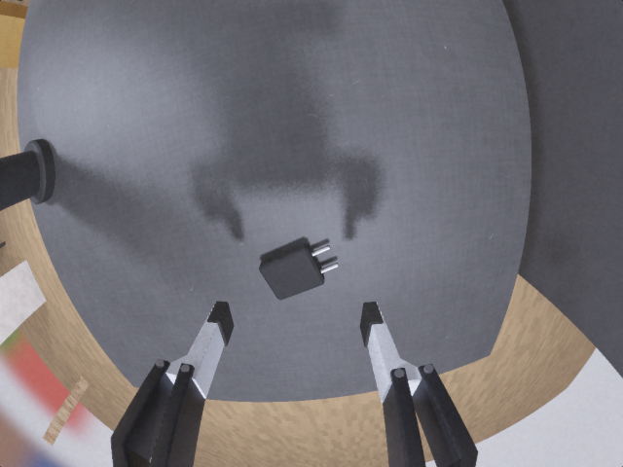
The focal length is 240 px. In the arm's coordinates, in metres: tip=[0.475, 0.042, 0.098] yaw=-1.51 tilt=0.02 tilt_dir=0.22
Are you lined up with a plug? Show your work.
Plug: at (294, 270)
Spot straight below the gripper: (299, 267)
Offset right in the picture: about -0.005 m
Offset up in the picture: about -0.003 m
Picture right, in the arm's axes = (cos(yaw), sin(yaw)) = (cos(-1.51), sin(-1.51)) = (0.061, -0.998)
Picture up, in the arm's axes = (-sin(yaw), cos(yaw)) = (0.998, 0.061)
Move = offset right * picture right + offset up * picture up = -0.005 * (0.061, -0.998) + (-0.003) * (0.998, 0.061) = (-0.003, 0.005) m
Target = tip + move = (0.475, 0.042) + (-0.003, 0.005) = (0.472, 0.047) m
Length of the move = sqrt((-0.003)^2 + 0.005^2) = 0.006 m
Lined up (within 0.02 m)? 0.006 < 0.02, so yes
